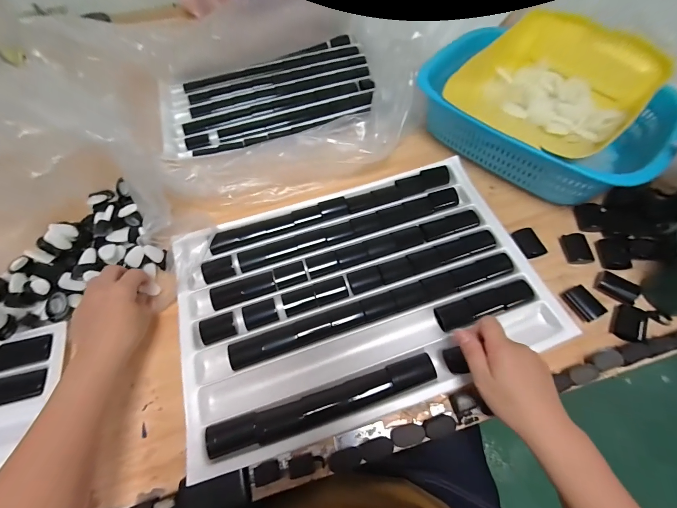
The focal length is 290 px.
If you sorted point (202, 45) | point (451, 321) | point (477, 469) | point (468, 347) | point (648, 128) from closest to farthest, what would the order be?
point (468, 347) < point (451, 321) < point (477, 469) < point (648, 128) < point (202, 45)

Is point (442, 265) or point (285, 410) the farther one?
point (442, 265)

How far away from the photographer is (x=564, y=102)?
516mm

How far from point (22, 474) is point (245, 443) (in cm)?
19.0

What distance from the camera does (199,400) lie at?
0.370 metres

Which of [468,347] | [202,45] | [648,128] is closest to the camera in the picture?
[468,347]

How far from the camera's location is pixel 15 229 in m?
0.464

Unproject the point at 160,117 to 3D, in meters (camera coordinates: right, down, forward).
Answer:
(-0.364, -0.280, 0.600)

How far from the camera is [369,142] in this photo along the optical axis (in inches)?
21.17

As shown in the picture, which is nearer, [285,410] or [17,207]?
[285,410]

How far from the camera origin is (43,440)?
268 mm

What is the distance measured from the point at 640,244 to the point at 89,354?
75.8cm

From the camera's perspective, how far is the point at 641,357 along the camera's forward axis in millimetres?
374

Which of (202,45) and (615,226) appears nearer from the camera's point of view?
(615,226)

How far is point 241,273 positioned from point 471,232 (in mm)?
368

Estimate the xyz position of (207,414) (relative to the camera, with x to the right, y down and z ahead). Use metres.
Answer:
(-0.165, 0.202, 0.369)

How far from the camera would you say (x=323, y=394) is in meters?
0.372

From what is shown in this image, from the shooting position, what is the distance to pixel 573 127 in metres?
0.489

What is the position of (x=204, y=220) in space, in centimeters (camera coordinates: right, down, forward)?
(-21.8, -5.5, 47.8)

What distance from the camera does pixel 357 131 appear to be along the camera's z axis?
1.781 ft

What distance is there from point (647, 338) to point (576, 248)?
0.142 m

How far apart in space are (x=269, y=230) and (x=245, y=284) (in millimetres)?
98

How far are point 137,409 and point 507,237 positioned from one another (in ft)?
1.888
